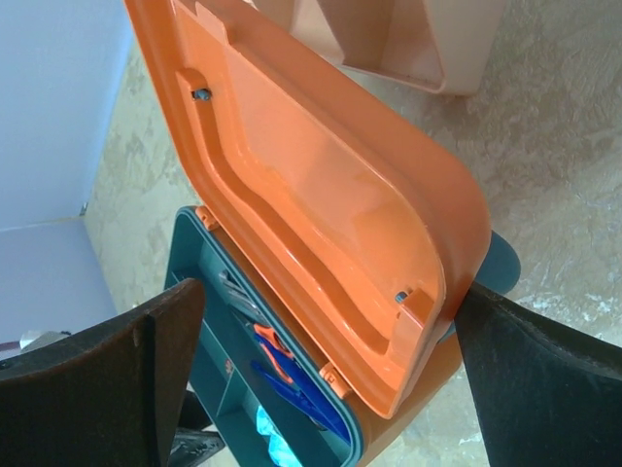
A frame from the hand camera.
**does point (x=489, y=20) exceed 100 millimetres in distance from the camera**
yes

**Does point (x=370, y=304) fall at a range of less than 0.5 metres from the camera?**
yes

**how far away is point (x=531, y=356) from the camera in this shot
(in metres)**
0.088

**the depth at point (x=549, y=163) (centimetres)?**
24.2

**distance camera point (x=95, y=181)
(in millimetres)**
890

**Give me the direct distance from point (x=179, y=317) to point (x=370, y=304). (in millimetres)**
101

